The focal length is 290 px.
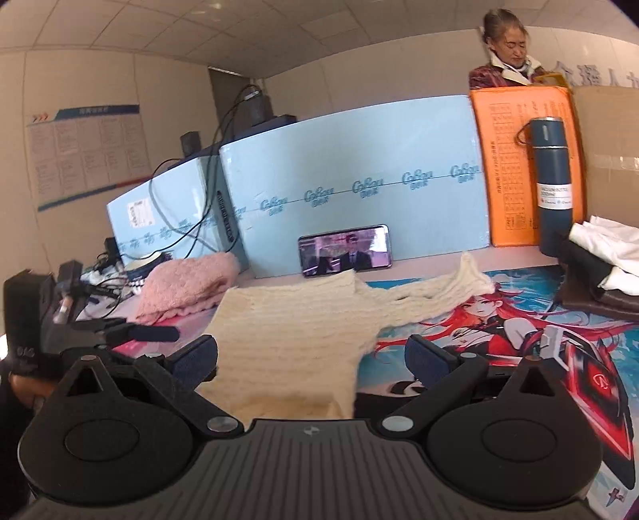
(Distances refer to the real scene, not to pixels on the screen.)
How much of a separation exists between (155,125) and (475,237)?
2.945 m

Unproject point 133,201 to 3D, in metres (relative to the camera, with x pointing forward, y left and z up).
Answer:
(0.712, 0.486, 0.179)

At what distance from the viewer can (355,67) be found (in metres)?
3.479

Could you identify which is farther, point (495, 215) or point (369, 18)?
point (369, 18)

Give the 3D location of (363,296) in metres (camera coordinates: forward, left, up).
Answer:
(0.385, -0.071, -0.040)

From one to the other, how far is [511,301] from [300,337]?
25.4cm

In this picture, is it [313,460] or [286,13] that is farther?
[286,13]

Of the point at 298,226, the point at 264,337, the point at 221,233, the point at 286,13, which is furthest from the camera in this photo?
the point at 286,13

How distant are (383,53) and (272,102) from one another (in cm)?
183.2

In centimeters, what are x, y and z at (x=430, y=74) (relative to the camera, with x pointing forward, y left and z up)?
(312.9, -162.4, 255.0)

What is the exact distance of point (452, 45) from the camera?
2824mm

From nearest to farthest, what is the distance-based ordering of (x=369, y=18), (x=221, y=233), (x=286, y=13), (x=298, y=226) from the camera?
(x=298, y=226)
(x=221, y=233)
(x=286, y=13)
(x=369, y=18)

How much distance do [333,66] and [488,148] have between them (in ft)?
13.565

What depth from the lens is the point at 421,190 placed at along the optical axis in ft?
1.548

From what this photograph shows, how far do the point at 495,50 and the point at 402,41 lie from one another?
3327 mm

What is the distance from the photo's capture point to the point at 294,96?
3.948 m

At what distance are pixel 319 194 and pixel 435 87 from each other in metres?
3.842

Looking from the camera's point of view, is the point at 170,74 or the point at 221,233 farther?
the point at 170,74

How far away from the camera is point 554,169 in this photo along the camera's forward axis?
1.059ft

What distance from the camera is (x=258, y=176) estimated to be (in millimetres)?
532

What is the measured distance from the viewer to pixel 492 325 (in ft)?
0.861

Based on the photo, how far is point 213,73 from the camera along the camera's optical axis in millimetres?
3123

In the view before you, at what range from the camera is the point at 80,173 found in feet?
5.677
